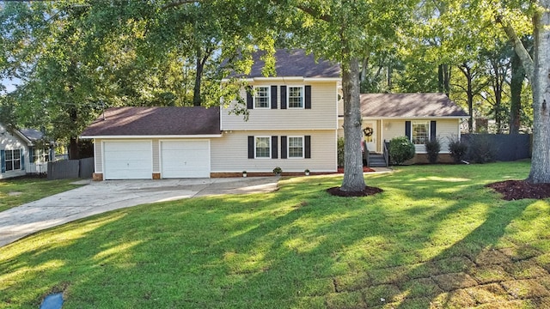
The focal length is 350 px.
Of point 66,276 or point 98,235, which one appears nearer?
point 66,276

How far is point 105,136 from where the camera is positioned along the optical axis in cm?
1797

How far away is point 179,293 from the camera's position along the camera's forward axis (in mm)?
4590

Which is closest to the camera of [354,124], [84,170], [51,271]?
[51,271]

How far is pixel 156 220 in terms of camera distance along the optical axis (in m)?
8.06

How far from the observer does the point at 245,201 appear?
32.0ft

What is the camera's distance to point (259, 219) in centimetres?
752

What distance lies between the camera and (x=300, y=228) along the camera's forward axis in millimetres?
6699

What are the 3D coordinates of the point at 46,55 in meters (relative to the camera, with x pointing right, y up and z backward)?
(-4.68, 2.04, -7.11)

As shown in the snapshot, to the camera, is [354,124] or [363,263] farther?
[354,124]

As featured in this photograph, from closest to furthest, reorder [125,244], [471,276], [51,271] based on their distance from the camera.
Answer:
[471,276]
[51,271]
[125,244]

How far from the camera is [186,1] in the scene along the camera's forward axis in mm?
8648

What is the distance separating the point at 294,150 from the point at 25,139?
22.2 metres

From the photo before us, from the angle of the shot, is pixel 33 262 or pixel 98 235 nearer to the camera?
pixel 33 262

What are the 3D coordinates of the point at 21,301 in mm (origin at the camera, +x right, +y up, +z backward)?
(-3357, -1955, -4598)

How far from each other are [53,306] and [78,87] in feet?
15.2

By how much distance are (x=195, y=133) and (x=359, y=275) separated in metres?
14.5

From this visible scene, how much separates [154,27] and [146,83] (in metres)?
17.8

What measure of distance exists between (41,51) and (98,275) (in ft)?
17.1

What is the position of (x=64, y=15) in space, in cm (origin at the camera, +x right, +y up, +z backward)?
(-458, 301, -752)

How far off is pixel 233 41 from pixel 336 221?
545cm

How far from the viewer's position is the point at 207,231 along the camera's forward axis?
6.97 m

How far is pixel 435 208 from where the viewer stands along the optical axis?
7.28 metres
